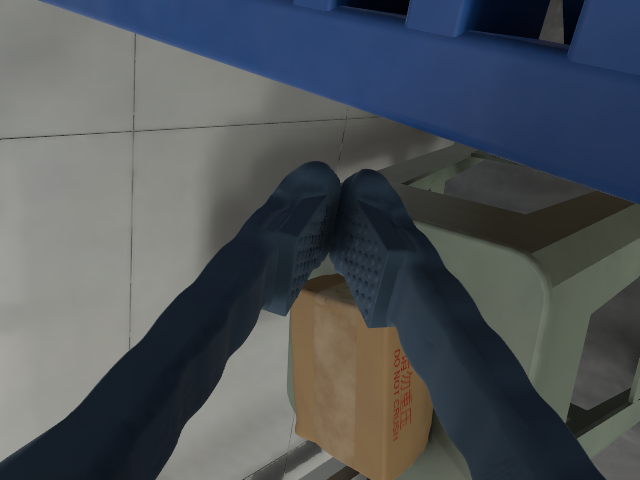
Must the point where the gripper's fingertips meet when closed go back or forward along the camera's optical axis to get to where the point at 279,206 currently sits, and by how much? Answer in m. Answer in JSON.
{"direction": "back", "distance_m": 0.025}

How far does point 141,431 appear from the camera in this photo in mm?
86

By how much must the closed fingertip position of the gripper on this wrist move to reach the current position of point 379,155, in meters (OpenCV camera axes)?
(0.082, -0.113, 0.632)

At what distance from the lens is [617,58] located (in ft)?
0.323

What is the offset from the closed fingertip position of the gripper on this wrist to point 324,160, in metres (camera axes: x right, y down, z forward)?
(0.001, -0.094, 0.552)

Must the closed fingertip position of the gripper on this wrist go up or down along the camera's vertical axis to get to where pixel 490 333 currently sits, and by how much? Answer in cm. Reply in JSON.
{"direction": "down", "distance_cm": 2.9}

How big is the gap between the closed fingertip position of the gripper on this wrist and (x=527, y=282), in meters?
0.272

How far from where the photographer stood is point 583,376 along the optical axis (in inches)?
33.85

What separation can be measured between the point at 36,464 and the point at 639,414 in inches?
29.24

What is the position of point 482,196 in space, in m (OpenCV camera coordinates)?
(0.270, -0.072, 0.924)

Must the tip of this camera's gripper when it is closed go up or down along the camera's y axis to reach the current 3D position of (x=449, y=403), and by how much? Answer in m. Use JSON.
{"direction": "down", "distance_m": 0.044}

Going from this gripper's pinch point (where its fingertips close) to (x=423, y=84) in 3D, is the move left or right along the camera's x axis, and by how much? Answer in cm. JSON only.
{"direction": "right", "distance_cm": 1.9}

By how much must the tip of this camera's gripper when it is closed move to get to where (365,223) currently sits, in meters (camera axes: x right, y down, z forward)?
(0.008, 0.005, -0.026)

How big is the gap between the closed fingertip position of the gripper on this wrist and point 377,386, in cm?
28.7

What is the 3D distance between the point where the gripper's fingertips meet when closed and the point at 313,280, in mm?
325

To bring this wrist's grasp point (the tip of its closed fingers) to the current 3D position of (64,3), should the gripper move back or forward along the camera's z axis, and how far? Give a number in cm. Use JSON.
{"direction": "forward", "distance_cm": 7.4}

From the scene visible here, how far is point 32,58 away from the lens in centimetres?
43.8

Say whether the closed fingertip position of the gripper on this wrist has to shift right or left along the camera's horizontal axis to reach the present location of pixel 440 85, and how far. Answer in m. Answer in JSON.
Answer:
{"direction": "right", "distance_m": 0.022}

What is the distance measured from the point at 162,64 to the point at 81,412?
48.5cm

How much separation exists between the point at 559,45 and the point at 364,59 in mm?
44
